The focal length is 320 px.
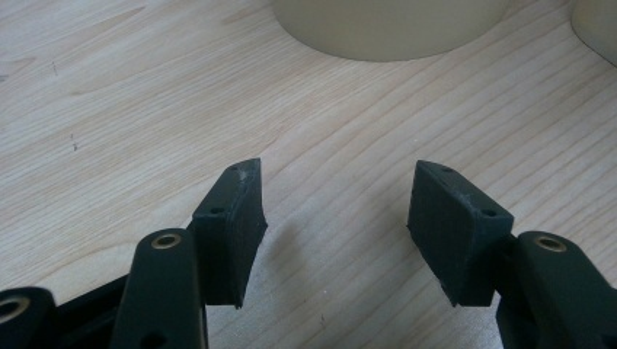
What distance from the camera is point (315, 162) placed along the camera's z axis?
0.130 m

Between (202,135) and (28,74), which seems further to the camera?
(28,74)

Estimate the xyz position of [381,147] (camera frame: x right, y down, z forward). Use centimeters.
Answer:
(3.0, -1.1, 12.9)

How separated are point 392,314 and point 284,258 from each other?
40mm

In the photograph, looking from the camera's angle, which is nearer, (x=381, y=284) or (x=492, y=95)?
(x=381, y=284)

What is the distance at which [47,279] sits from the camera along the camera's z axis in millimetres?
122

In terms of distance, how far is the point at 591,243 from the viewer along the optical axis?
102mm

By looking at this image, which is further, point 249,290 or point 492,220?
point 249,290

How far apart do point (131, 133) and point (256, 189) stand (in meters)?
0.094

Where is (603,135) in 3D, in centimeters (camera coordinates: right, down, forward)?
(11.2, -1.5, 11.9)

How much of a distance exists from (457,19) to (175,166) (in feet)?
0.456

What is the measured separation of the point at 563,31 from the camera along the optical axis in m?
0.146

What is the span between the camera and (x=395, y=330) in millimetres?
98

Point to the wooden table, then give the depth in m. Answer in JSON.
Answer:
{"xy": [146, 109], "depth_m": 0.158}

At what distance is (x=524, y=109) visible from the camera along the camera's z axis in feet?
0.423

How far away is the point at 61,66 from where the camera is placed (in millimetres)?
186

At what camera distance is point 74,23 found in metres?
0.206

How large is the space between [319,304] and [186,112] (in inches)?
4.26
